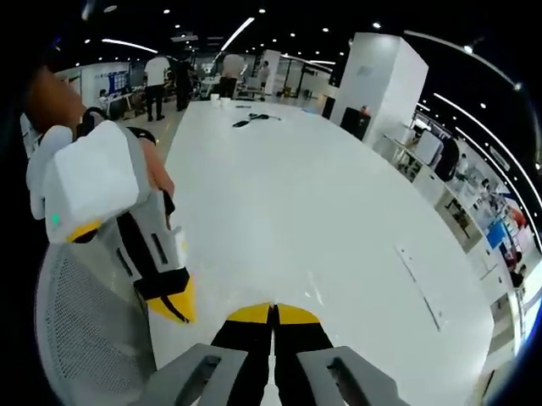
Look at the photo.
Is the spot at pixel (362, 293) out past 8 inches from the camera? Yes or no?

Yes.

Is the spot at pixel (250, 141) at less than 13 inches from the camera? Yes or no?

No.

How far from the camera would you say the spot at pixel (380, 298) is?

11.7 inches.

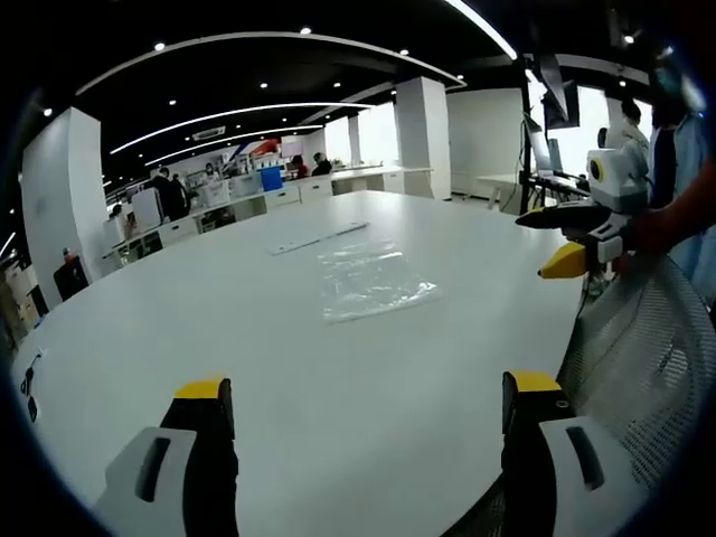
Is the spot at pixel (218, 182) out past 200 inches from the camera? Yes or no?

No.

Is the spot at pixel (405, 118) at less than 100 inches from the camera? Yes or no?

No.

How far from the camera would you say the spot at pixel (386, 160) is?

200.6 inches.

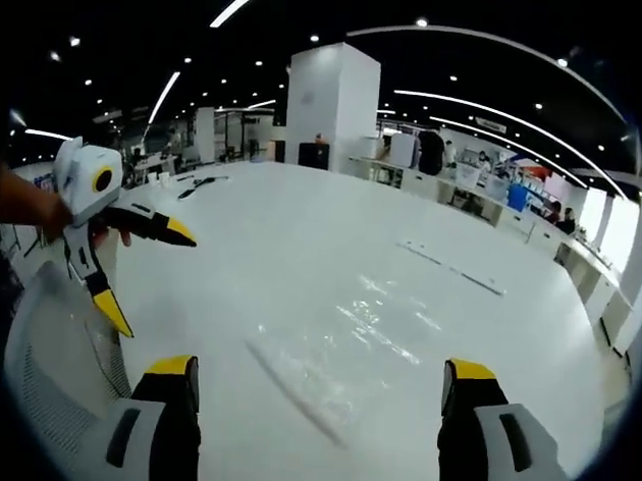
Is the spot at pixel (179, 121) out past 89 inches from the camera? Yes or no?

Yes.

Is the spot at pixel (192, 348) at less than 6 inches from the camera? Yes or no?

No.

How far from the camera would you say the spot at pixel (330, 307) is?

11.9 inches.

